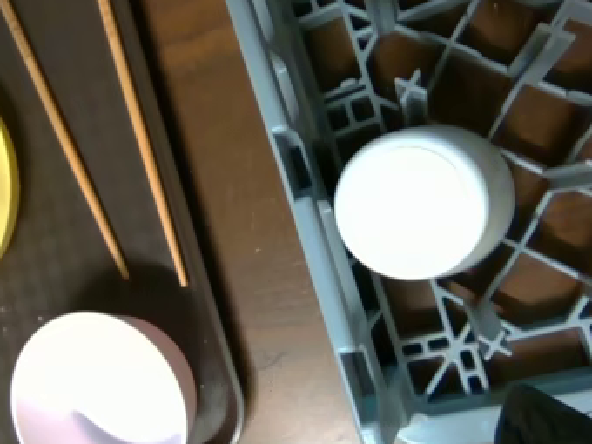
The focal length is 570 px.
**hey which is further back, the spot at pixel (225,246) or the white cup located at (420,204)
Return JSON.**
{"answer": "spot at pixel (225,246)"}

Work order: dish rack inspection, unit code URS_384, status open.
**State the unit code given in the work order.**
URS_384

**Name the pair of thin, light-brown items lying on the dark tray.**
wooden chopsticks

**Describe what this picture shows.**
A dark tray with two chopsticks, a pale pink cup and part of a yellow object sits beside a gray plastic rack holding a white upside-down cup, all on a brown wooden surface.

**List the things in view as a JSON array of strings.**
["dark tray", "two chopsticks", "pale pink cup", "yellow object", "gray dish rack", "white cup", "brown wooden surface"]

